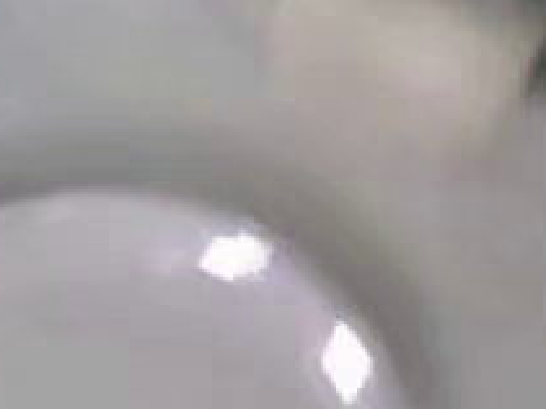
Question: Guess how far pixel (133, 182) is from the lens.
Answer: 45.8cm.

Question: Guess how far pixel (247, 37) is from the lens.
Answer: 47.1cm.

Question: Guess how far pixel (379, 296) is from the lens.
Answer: 46.3cm.

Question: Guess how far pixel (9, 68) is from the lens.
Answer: 45.8cm.

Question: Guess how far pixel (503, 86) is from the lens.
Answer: 27.5cm.

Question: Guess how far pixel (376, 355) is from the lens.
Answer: 43.5cm.

